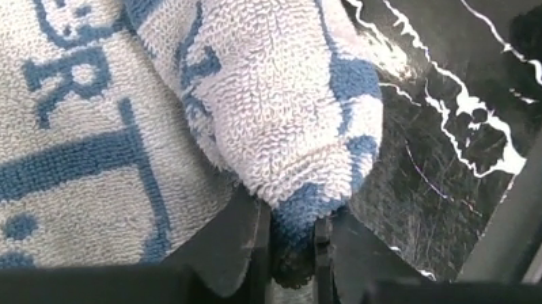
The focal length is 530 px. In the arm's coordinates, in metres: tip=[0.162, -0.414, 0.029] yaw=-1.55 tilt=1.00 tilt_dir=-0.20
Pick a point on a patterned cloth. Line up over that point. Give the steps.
Patterned cloth: pixel (31, 140)
Spot straight below the gripper: (279, 185)
Offset right in the picture ≈ -0.069 m
Offset up in the picture ≈ 0.011 m
Picture right, in the arm's axes = (cos(yaw), sin(yaw)) = (cos(-1.55), sin(-1.55)) = (0.021, -1.000)
Picture up, in the arm's axes = (-sin(yaw), cos(yaw)) = (1.000, 0.021)
Move = offset right × picture right + offset up × picture up = -0.069 × (0.021, -1.000) + 0.011 × (1.000, 0.021) = (0.010, 0.069) m
New position = tip + move = (0.162, -0.414) + (0.010, 0.069) = (0.172, -0.345) m
Distance to move = √(0.010² + 0.069²) = 0.070 m
Lined up before the move (within 0.02 m)? 0.070 ≥ 0.02, so no
